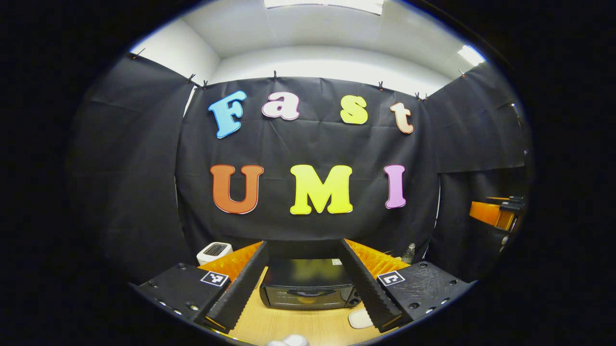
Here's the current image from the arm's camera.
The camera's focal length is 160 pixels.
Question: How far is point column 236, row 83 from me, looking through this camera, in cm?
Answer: Maybe 80.7 cm.

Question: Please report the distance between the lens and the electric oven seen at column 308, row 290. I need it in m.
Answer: Around 0.323 m.

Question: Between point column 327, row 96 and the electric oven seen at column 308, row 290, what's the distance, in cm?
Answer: About 107.1 cm.

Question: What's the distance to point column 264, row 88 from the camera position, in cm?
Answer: Roughly 82.1 cm from the viewpoint.

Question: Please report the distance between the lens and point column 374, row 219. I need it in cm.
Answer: Around 75.9 cm.

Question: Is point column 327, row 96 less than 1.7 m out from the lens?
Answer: yes

